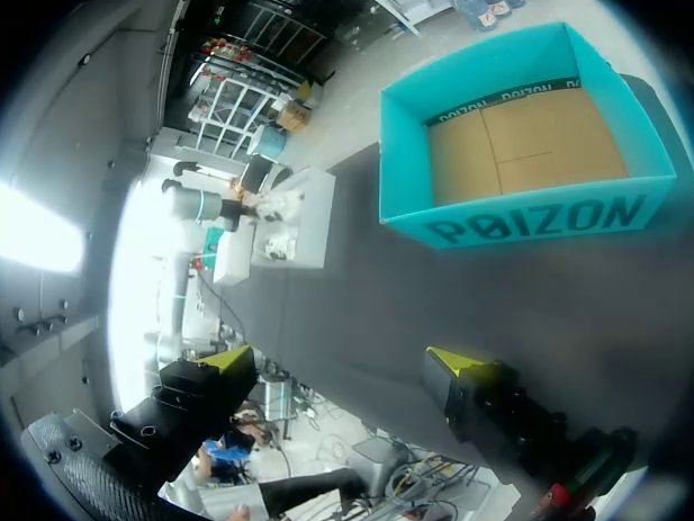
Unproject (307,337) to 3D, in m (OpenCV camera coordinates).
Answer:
(-0.118, 0.230, 0.683)

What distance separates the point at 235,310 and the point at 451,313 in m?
1.320

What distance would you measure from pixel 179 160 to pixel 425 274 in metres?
5.243

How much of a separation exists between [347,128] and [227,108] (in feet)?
8.843

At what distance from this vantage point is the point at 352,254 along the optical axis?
59.1 centimetres

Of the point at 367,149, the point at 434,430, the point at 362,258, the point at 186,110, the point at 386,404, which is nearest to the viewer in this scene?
the point at 434,430

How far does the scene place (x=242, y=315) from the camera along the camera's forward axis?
1.228 m

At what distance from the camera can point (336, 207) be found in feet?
2.232

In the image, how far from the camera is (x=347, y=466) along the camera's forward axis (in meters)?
1.340

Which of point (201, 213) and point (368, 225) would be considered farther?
point (201, 213)

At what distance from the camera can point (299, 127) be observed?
298.7 centimetres

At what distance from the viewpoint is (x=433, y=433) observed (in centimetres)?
33.0

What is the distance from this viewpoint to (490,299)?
1.051ft

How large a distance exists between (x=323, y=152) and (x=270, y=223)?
1.883 metres

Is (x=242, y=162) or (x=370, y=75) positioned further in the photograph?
(x=242, y=162)

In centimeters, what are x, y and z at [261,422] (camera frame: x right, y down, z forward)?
(-84.0, 160.4, 184.5)

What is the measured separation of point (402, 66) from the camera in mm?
1678

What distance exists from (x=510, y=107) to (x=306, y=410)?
2.351 meters

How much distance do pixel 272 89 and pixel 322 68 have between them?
4.011 feet

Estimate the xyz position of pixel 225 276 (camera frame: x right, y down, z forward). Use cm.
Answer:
(-67.7, 8.7, 120.2)

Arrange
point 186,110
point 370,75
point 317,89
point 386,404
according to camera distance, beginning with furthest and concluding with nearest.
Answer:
point 186,110
point 317,89
point 370,75
point 386,404

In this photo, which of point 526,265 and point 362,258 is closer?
point 526,265

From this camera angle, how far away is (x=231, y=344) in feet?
10.151
